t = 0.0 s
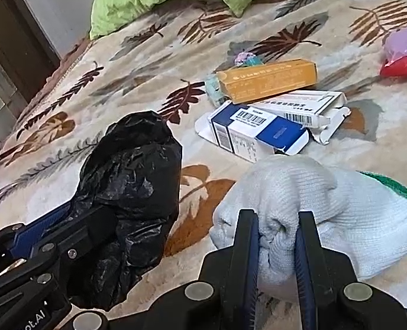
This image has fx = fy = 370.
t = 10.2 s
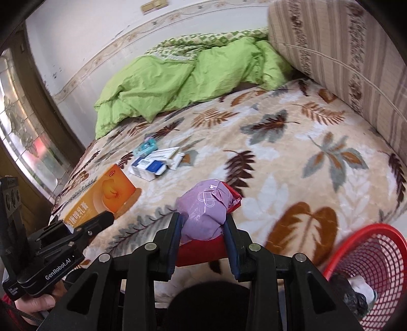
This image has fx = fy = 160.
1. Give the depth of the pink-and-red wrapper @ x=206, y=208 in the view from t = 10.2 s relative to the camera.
The camera is 10.4 cm from the pink-and-red wrapper @ x=206, y=208 in the view from t = 10.2 s.
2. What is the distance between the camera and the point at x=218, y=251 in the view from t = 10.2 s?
Approximately 10.7 cm.
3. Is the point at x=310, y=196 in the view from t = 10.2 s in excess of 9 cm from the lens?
yes
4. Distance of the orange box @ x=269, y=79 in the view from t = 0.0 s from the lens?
37.4 cm.
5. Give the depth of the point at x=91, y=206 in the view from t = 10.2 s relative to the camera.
About 14.3 cm.
